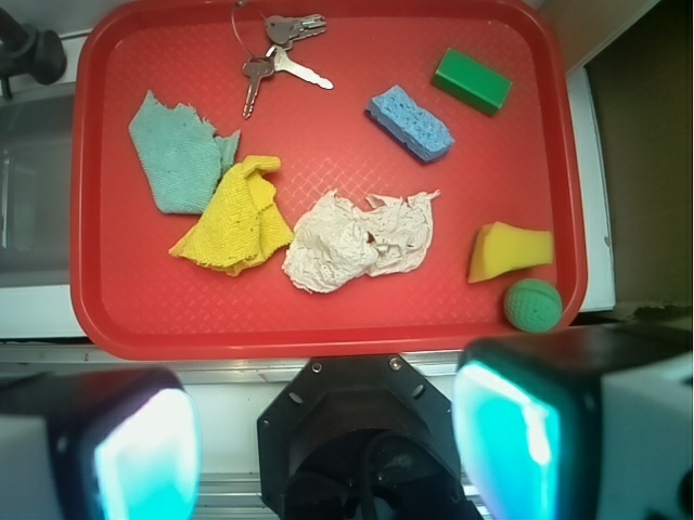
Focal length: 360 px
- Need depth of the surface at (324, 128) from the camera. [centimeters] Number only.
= 29.1
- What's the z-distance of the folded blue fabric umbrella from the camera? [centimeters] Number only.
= Not found.
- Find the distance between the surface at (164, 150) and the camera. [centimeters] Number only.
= 28.2
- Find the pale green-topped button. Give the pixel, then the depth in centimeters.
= No pale green-topped button visible.
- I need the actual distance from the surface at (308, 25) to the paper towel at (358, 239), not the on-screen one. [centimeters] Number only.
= 19.2
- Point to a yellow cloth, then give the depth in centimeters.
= (234, 217), 24.9 cm
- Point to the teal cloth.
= (174, 151)
